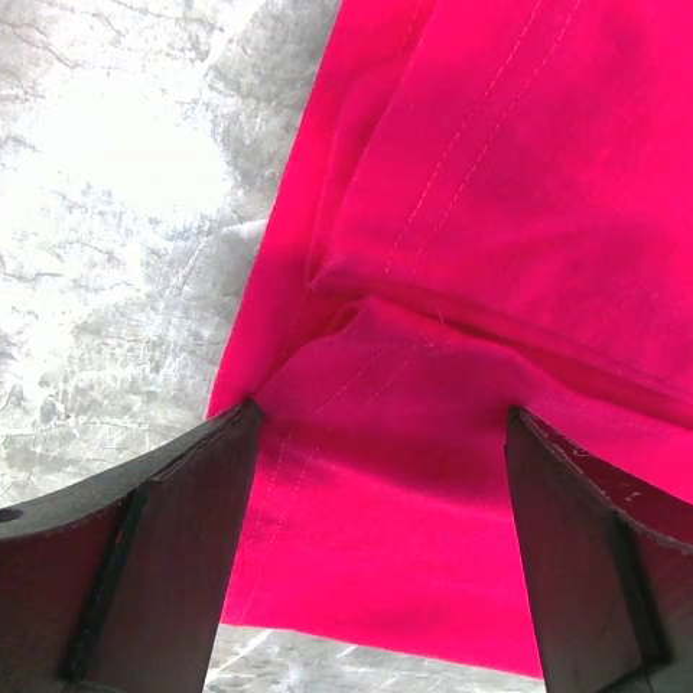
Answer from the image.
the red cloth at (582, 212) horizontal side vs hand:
Right
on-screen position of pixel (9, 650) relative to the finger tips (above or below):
Below
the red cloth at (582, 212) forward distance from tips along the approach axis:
23 mm
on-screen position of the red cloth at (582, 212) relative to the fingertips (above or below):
Above
